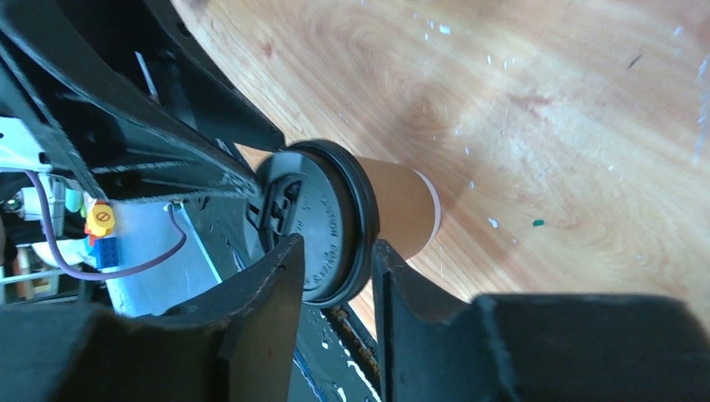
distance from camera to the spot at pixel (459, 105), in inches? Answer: Its depth is about 8.8 inches.
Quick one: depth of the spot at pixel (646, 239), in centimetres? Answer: Maybe 16.5 centimetres.
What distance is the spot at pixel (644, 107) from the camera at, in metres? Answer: About 0.163 metres.
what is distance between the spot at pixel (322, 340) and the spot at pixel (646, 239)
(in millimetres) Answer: My estimate is 257 millimetres.
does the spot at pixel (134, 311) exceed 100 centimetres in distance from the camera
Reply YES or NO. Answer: NO
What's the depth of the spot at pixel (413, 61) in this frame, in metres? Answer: That's 0.246 metres.
